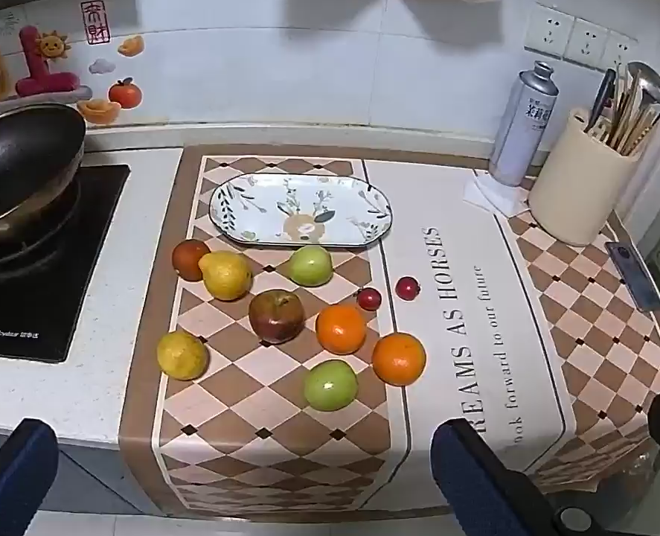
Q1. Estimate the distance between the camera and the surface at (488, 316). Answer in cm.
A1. Roughly 62.4 centimetres

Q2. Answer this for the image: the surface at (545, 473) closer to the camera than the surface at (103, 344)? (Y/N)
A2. N

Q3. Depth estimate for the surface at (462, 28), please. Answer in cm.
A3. Roughly 68.0 centimetres

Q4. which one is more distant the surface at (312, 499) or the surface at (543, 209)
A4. The surface at (543, 209)

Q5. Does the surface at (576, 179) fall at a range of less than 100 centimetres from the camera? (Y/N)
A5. Y

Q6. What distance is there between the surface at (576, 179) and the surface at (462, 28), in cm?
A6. Roughly 30.8 centimetres

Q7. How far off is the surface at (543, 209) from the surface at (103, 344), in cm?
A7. Roughly 74.0 centimetres

